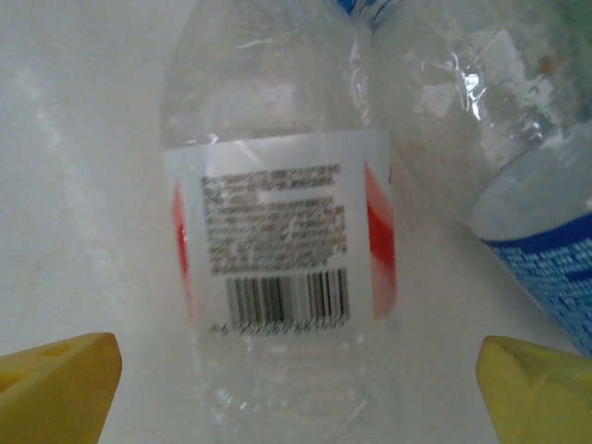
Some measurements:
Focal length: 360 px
point (61, 355) z-depth: 3 in
point (235, 335) observed depth: 4 in
point (539, 209) observed depth: 4 in
estimated depth of point (228, 67): 4 in
point (319, 310) camera range: 3 in
true distance point (442, 81) to point (319, 310): 3 in
